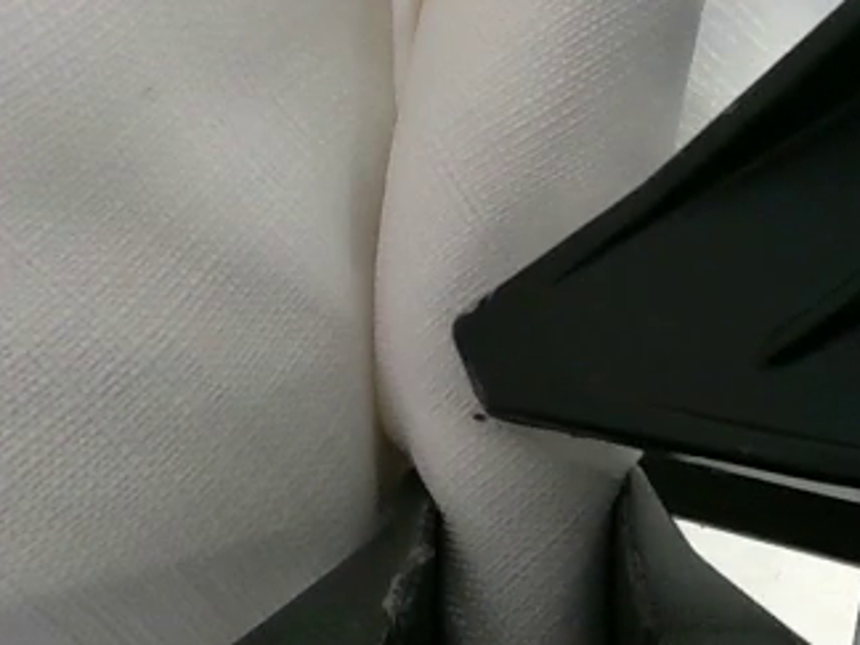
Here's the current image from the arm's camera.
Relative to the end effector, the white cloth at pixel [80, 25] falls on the left.
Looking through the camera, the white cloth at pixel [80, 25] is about 0.11 metres away.
